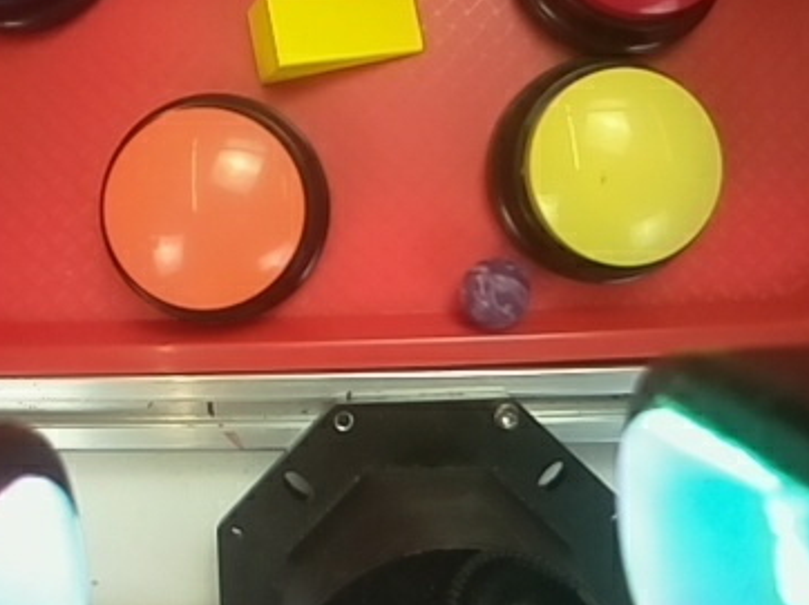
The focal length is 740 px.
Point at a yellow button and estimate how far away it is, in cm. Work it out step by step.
Location: (624, 150)
Edge pixels: (536, 123), (712, 211)
Apparent span = √((712 − 536)² + (211 − 123)²) = 197 px
Actual span ≈ 7.2 cm
Depth = focal length × actual span ÷ apparent span = 740 × 7.2 ÷ 197 = 27.0 cm
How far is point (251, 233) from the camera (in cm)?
26.1
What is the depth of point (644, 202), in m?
0.261
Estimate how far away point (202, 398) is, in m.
0.281
